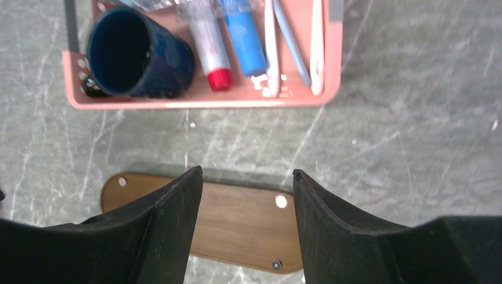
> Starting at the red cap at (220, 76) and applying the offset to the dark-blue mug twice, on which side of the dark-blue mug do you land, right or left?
left
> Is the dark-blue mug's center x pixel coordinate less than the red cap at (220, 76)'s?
yes
